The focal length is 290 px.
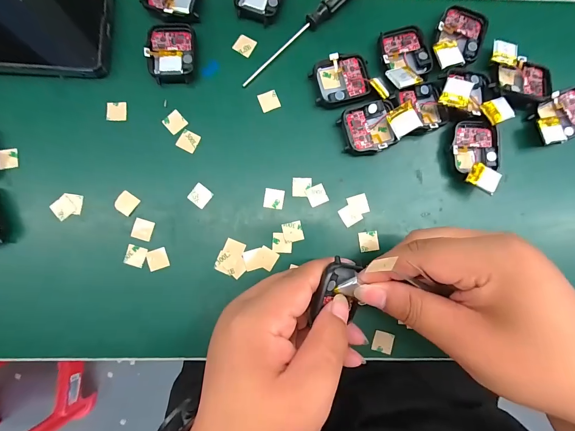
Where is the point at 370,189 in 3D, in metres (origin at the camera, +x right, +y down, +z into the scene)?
(0.067, -0.021, 0.234)

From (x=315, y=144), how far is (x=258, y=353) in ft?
0.52

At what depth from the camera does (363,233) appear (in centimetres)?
23.1

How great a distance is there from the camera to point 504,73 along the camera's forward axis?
0.797ft

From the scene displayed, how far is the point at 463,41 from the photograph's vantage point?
0.24m

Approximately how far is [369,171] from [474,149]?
0.274 ft

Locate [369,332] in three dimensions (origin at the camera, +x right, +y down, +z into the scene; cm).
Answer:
(6.3, 9.1, 22.5)

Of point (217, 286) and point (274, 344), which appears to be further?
point (217, 286)

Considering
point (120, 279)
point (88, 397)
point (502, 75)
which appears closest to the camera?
point (120, 279)

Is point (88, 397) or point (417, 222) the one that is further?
point (88, 397)

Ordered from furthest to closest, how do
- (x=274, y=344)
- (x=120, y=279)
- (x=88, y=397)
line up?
1. (x=88, y=397)
2. (x=120, y=279)
3. (x=274, y=344)

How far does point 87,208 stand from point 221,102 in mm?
135

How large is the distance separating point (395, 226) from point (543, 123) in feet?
0.45

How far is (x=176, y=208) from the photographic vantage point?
230mm

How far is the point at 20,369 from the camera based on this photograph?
900 mm

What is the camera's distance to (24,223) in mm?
228

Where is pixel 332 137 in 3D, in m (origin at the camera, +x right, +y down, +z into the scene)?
(0.036, -0.063, 0.235)

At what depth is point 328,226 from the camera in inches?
9.08

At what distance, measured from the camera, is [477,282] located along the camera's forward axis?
148mm

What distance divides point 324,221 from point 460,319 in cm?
11.1

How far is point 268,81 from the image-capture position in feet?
0.78

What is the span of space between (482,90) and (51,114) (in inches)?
13.85
